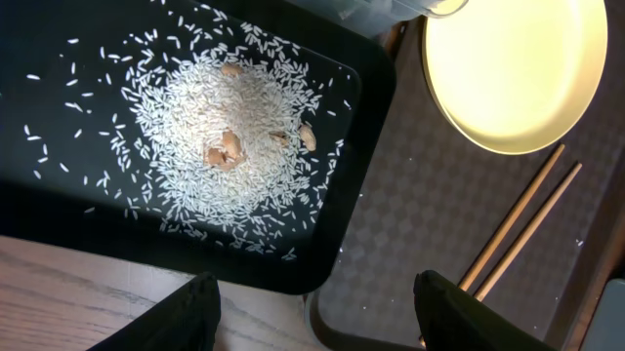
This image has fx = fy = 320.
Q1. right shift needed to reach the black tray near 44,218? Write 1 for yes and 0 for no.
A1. 0

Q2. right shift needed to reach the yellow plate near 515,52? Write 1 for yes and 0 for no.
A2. 1

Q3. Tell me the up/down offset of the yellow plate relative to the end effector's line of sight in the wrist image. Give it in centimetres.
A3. Up by 4.8 cm

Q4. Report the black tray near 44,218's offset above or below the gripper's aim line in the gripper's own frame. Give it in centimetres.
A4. Down by 4.4 cm

